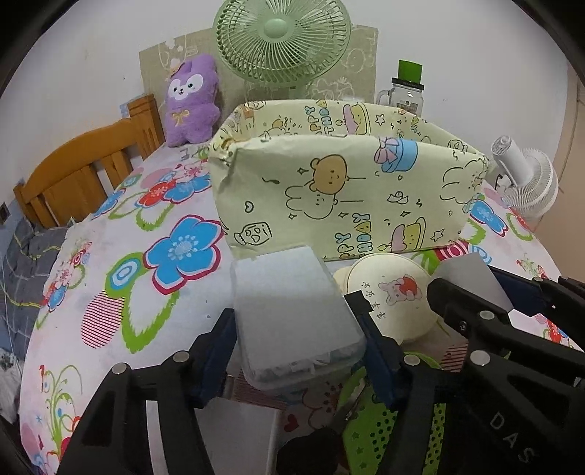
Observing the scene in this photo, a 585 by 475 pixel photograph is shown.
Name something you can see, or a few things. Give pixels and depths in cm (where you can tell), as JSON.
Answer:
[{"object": "cream round case", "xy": [391, 292], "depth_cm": 14.3}, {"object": "wooden chair", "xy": [80, 172]}, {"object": "open yellow cartoon-print storage box", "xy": [340, 190], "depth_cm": 11.9}, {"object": "clear plastic box", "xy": [294, 314]}, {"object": "white carton", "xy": [238, 435], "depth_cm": 7.4}, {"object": "green fan", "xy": [282, 40]}]

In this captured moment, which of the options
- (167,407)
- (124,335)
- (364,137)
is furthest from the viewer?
(124,335)

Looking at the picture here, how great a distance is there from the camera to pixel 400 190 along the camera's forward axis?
0.123 m

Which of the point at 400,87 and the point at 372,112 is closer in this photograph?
the point at 372,112

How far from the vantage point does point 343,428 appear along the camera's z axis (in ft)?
0.291

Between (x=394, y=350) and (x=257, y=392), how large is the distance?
0.080 m

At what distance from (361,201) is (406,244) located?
0.218 feet

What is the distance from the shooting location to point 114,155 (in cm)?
44.7

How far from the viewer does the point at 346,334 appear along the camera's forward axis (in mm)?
97

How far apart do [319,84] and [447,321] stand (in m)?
0.562

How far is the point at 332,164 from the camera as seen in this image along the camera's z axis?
105 mm

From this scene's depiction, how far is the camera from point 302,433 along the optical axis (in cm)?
9.3

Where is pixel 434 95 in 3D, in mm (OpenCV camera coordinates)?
(395, -454, 420)

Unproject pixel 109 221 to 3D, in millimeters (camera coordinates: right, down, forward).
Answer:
(-259, -48, 233)

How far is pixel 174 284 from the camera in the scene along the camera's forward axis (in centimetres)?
16.2

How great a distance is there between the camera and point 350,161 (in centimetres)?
10.5

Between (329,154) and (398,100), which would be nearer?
(329,154)

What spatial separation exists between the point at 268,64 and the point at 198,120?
207 mm
